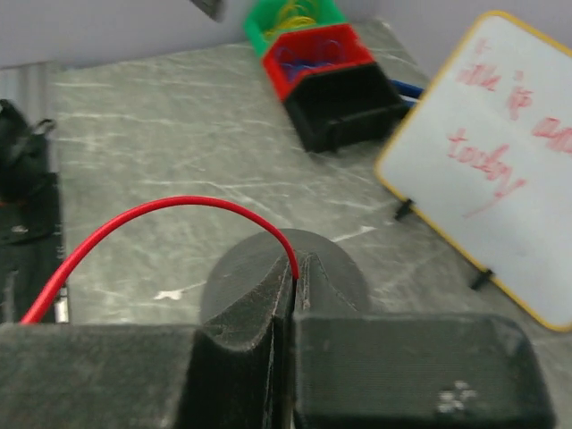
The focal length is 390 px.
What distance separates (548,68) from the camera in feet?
1.470

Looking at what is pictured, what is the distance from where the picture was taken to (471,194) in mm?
526

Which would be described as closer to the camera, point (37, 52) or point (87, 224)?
point (87, 224)

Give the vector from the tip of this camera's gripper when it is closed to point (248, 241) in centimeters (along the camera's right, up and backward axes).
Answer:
(-5.3, -1.7, -34.8)

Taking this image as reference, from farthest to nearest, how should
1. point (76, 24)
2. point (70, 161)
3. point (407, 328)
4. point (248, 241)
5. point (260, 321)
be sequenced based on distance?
point (76, 24) → point (70, 161) → point (248, 241) → point (260, 321) → point (407, 328)

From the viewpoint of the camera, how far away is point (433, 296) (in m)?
0.531

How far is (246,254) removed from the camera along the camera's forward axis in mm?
488

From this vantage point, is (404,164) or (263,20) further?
(263,20)

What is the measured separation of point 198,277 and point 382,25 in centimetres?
71.3

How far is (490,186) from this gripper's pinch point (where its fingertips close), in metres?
0.455

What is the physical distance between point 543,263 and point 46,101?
837mm

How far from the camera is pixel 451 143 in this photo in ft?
1.750

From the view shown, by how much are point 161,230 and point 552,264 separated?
1.767 feet

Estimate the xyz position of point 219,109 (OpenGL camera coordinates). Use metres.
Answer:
(-0.120, 0.192, -0.718)

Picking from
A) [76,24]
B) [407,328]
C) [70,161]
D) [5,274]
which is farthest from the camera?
[76,24]

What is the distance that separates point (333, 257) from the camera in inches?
19.17

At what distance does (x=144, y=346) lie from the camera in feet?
0.110

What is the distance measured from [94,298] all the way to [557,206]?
0.608 metres

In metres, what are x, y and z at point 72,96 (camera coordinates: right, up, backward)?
(-0.384, 0.214, -0.728)

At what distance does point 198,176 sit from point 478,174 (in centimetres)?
42.2

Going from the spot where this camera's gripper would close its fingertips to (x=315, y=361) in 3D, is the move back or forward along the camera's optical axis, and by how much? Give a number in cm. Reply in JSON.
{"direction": "back", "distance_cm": 11.8}

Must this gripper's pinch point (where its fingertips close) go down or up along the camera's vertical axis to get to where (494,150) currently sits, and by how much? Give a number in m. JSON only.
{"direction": "up", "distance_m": 0.104}

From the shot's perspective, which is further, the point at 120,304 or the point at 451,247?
the point at 451,247

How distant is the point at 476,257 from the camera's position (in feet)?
1.746

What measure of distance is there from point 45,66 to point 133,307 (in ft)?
1.749

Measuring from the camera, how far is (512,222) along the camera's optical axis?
1.630 feet

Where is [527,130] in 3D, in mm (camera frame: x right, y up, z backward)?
(310, 107, -471)
